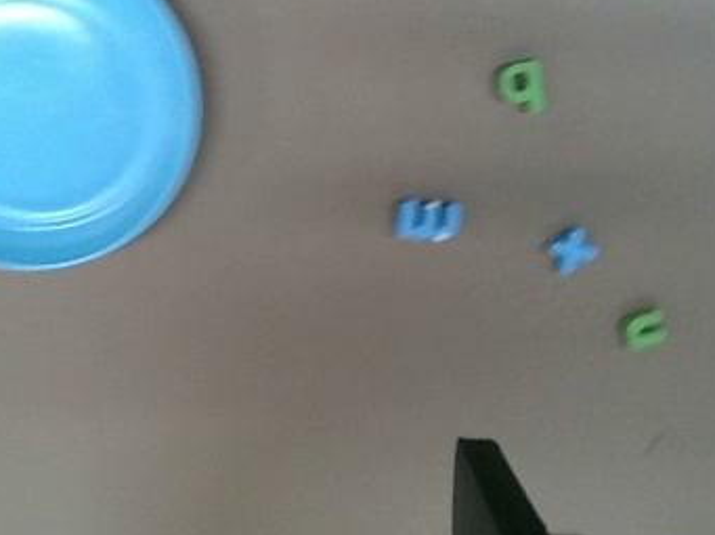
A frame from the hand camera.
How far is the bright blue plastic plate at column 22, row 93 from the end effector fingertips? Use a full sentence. Right now, the bright blue plastic plate at column 22, row 93 is 14.2 inches from the gripper tips.
